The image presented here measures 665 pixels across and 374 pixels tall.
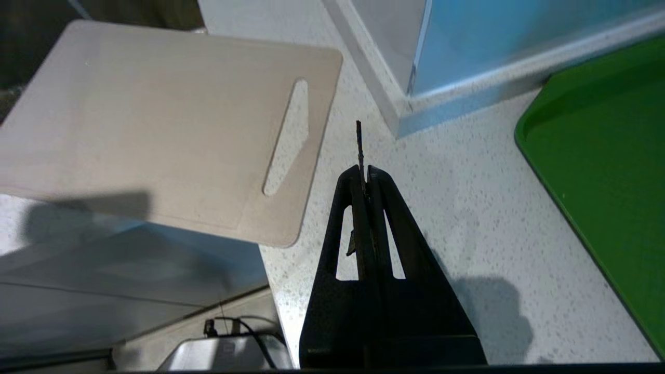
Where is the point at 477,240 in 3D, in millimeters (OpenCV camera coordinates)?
(139, 51, 317)

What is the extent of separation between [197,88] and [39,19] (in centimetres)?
48.1

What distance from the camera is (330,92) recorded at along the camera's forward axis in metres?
0.380

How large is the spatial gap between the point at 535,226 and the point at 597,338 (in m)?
0.105

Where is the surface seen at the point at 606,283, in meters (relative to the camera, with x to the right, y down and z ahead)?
(0.251, 0.089, 0.297)

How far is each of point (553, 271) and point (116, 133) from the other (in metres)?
0.477

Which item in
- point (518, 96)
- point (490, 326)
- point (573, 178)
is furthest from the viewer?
point (518, 96)

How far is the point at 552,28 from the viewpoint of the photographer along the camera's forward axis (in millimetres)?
297

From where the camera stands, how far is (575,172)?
0.332 meters

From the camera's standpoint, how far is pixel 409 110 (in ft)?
1.064

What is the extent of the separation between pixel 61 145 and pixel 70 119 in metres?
0.034

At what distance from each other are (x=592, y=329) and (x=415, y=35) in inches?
11.51

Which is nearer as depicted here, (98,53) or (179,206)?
(179,206)

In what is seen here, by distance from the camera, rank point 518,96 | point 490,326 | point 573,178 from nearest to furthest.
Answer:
1. point 490,326
2. point 573,178
3. point 518,96

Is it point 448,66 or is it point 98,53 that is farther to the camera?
point 98,53

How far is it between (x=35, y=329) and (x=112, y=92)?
0.575 metres

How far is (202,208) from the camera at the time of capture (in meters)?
0.335

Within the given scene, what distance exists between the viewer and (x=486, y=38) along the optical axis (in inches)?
10.81

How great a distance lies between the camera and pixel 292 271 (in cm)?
31.5

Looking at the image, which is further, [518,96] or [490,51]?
[518,96]

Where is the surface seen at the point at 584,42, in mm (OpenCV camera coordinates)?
(259, -148, 334)

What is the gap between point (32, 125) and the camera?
381mm

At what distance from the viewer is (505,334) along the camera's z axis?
0.933ft
